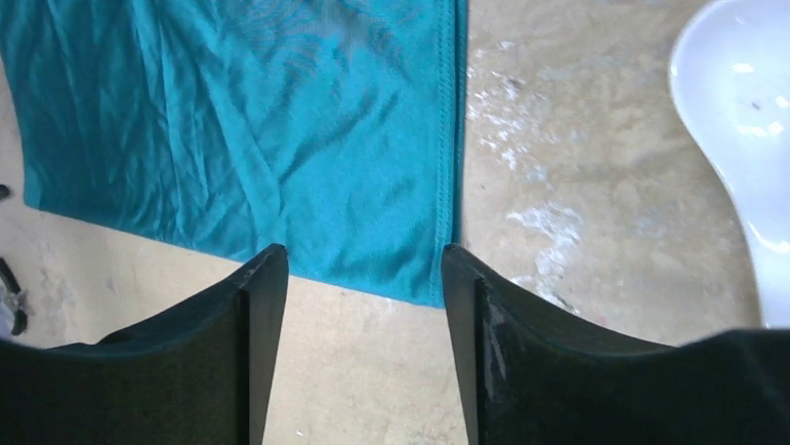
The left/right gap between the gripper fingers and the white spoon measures 4.9 inches right.
